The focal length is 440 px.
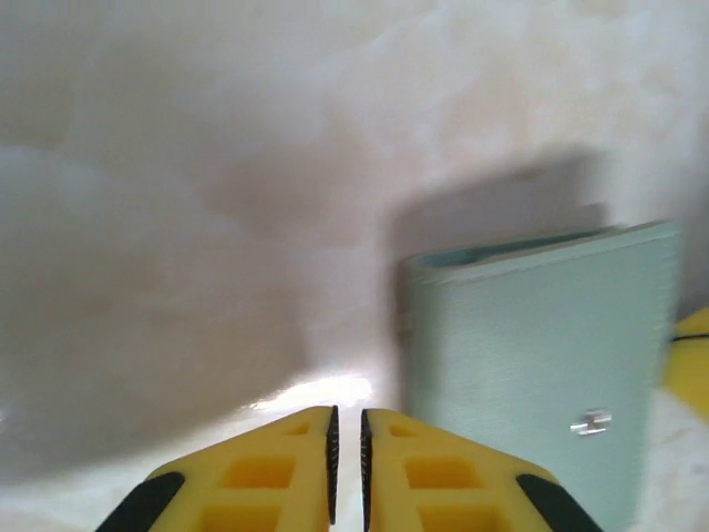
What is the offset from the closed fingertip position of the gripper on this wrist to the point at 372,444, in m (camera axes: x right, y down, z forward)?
(0.004, -0.005, -0.020)

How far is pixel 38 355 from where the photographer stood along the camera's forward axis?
7.7 cm

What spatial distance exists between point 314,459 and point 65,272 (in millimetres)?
53

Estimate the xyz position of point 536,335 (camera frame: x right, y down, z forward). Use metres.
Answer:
(0.045, 0.016, 0.104)

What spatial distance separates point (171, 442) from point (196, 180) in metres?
0.056

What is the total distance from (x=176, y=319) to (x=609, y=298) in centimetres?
10.2

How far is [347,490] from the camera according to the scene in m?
0.120

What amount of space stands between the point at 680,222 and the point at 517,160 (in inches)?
3.48

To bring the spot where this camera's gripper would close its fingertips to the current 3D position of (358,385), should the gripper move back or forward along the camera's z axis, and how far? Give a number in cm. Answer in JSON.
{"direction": "forward", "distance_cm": 1.7}

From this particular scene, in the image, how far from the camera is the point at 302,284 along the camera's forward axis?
9.6 cm

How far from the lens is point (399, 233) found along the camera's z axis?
0.341 feet

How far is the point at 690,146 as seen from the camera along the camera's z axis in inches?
5.77

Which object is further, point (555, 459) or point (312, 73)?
point (555, 459)

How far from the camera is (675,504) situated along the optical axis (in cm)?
22.7

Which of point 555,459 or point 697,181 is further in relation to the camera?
point 697,181

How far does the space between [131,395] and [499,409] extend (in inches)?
3.30

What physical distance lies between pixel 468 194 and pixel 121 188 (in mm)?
78

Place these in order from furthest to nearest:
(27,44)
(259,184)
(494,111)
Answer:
(494,111)
(259,184)
(27,44)

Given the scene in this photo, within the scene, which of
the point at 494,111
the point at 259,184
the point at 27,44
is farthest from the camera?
the point at 494,111

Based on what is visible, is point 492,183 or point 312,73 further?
point 492,183

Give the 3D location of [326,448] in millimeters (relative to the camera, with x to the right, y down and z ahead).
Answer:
(-4, 30, 73)

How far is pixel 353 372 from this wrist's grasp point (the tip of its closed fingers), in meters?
0.018

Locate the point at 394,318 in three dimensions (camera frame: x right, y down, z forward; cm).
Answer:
(1.2, 1.2, 11.0)

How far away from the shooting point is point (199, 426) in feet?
0.310

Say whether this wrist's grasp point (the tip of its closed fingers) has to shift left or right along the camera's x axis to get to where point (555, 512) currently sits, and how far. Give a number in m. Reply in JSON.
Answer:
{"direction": "right", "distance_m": 0.025}

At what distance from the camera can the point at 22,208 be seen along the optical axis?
0.230 feet

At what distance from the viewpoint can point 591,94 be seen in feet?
0.391
